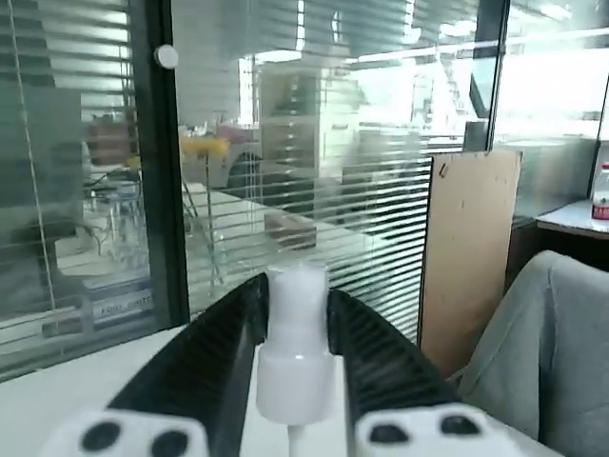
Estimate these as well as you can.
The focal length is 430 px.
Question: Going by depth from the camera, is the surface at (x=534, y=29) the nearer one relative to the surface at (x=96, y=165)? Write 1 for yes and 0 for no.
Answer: 0

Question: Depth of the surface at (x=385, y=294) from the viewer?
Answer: 113.1cm

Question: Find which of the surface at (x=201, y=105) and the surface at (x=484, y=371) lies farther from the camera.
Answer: The surface at (x=201, y=105)

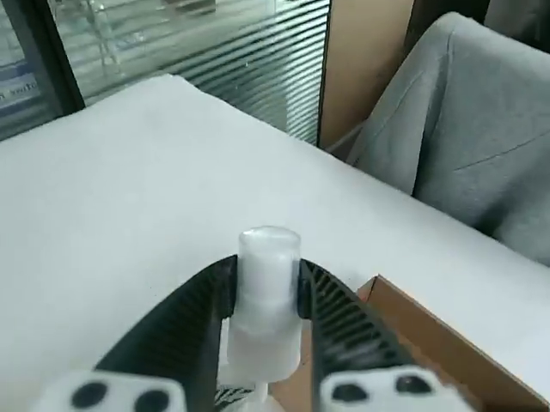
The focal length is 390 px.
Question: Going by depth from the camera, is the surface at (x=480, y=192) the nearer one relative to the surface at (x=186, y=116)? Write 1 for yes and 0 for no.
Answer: 1

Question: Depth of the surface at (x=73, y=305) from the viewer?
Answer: 38.2cm

